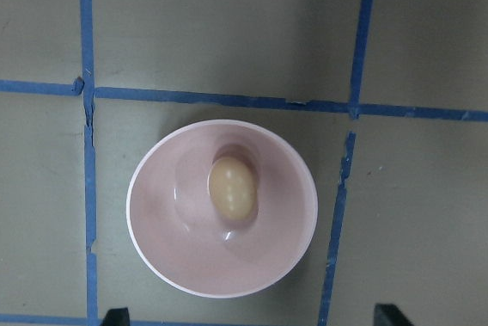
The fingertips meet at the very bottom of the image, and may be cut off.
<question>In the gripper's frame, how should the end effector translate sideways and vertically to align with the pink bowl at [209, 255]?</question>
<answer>left 21 mm / down 38 mm</answer>
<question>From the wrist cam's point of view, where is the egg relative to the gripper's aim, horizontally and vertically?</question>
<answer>left 1 mm / up 33 mm</answer>
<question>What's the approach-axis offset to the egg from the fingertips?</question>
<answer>180 mm</answer>
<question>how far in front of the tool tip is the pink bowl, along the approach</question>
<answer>202 mm</answer>
